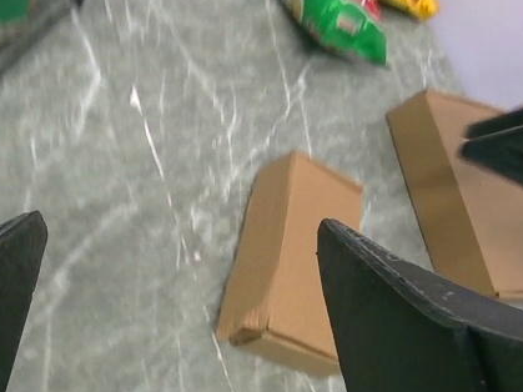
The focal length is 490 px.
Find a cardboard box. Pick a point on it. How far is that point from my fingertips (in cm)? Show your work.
Where the fingertips would meet: pixel (178, 227), depth ~ 14.9 cm
Cardboard box: pixel (272, 316), depth ~ 37.5 cm
Forward = object depth - fingertip depth = 37.5 - 14.9 = 22.6 cm
Right of the fingertips ~ 6.3 cm
Down from the fingertips ~ 9.5 cm
Total distance = sqrt(forward**2 + right**2 + down**2) = sqrt(22.6**2 + 6.3**2 + 9.5**2) = 25.3 cm
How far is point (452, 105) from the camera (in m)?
0.63
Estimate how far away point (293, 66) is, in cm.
61.2
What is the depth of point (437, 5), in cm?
81.1
